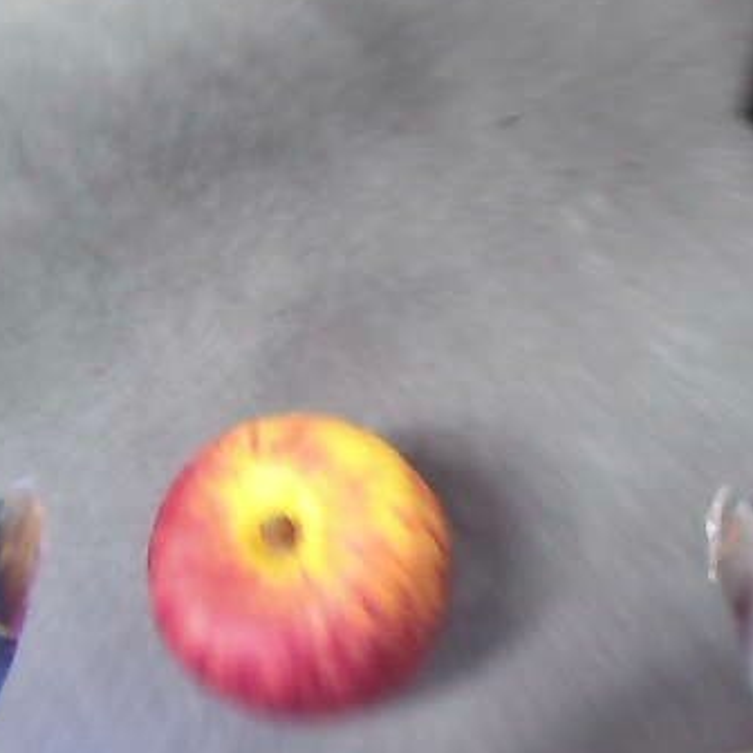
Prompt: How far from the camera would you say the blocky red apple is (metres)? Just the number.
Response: 0.223

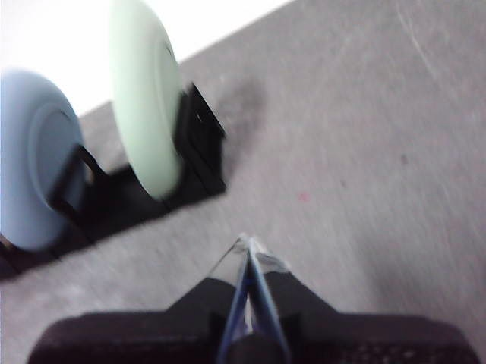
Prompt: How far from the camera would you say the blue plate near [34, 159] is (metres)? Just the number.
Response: 0.350

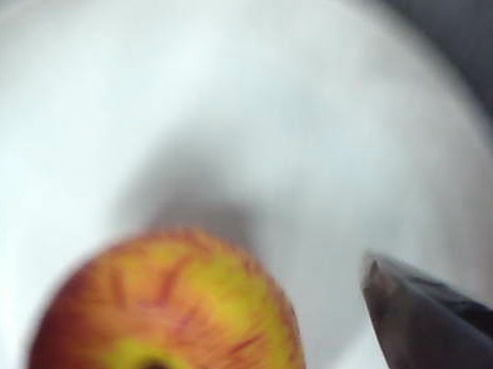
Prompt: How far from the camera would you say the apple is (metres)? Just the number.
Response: 0.115

